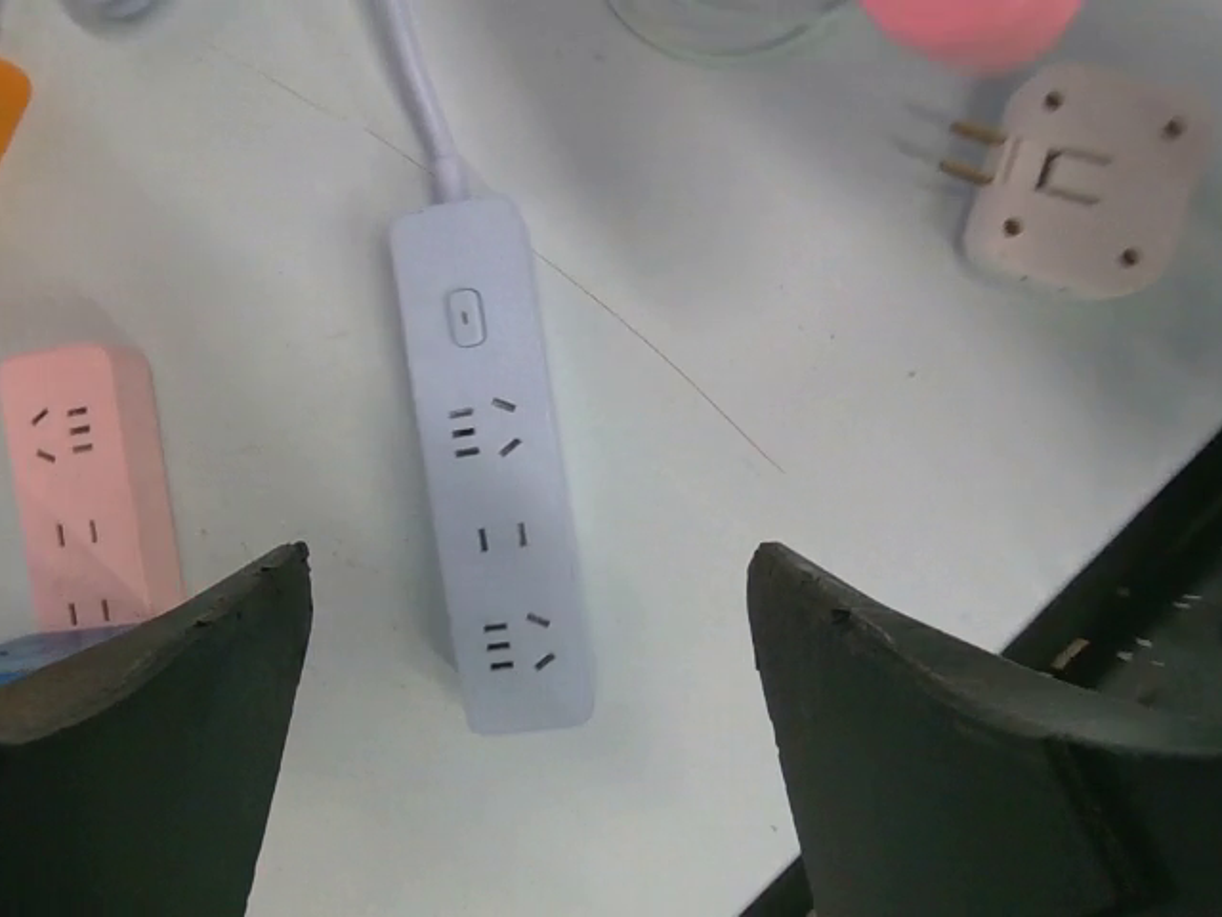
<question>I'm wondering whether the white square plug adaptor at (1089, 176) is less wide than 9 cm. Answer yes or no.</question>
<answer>yes</answer>
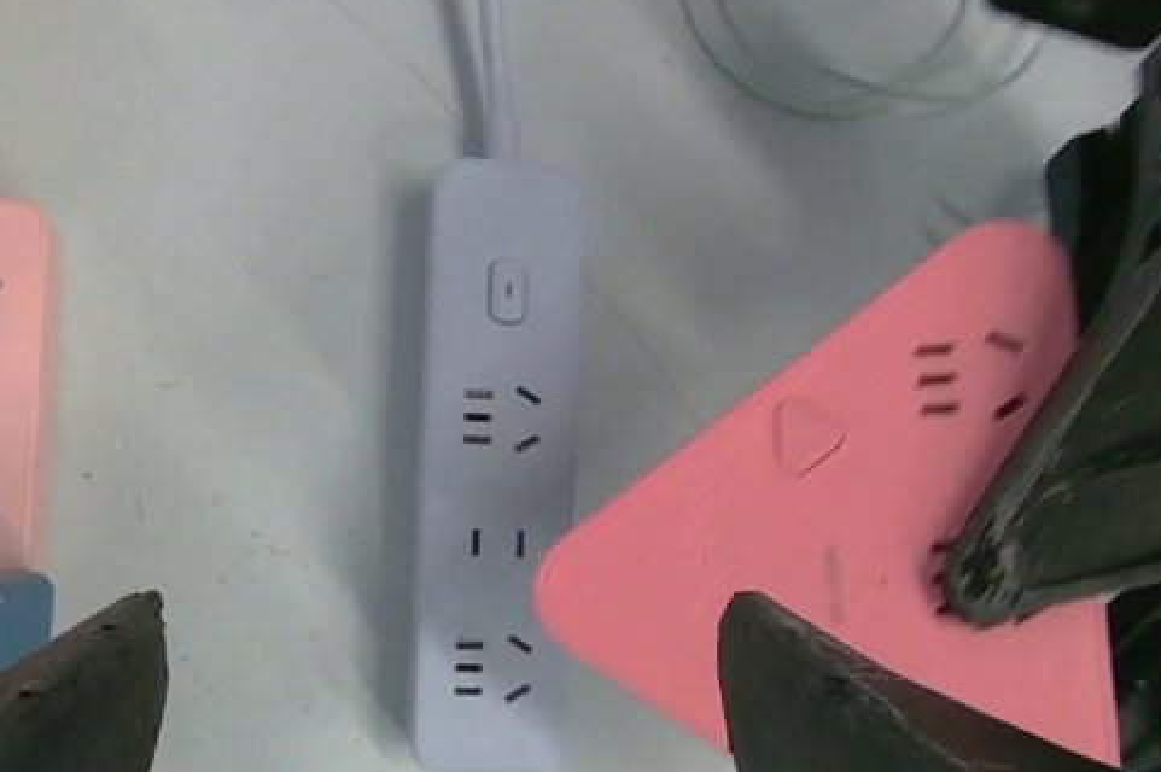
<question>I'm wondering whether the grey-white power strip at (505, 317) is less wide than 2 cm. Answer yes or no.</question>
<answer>no</answer>
